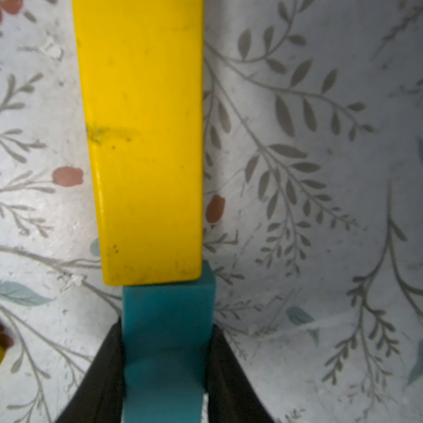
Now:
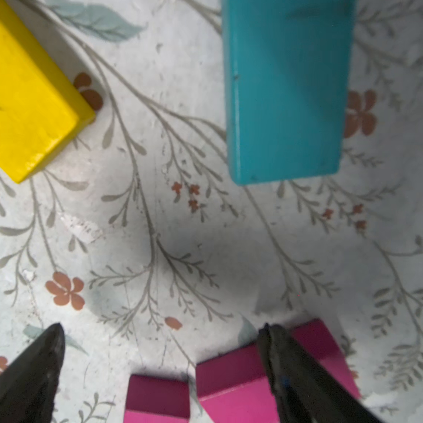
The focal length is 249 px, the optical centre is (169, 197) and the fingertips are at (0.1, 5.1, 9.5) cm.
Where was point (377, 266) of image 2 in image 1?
out of view
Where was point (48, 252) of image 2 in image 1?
out of view
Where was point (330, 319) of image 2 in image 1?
out of view
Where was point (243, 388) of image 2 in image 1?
out of view
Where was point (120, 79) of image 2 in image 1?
[30, 329]
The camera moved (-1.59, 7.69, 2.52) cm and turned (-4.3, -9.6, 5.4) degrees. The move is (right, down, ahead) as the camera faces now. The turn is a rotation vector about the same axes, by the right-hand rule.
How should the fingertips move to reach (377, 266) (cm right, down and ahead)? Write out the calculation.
In image 1: out of view, so can't triangulate
Depth ≈ 9.5 cm
Right of the camera = (x - centre x) * depth / focal length = (377 - 169) * 9.5 / 249 = 7.9 cm
Down from the camera = (y - centre y) * depth / focal length = (266 - 197) * 9.5 / 249 = 2.6 cm
From the fingertips = (right, down, depth) - fingertips = (7.9, 2.6, 9.5) - (0.1, 5.1, 9.5) = (7.8, -2.5, 0.0) cm
Between the fingers? no
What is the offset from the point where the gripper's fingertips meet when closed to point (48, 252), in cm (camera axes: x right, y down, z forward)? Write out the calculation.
In image 1: out of view, so can't triangulate
Depth ≈ 10.0 cm
Right of the camera = (x - centre x) * depth / focal length = (48 - 169) * 10.0 / 249 = -4.9 cm
Down from the camera = (y - centre y) * depth / focal length = (252 - 197) * 10.0 / 249 = 2.2 cm
From the fingertips = (right, down, depth) - fingertips = (-4.9, 2.2, 10.0) - (0.1, 5.1, 9.5) = (-5.0, -2.9, 0.5) cm
Between the fingers? no
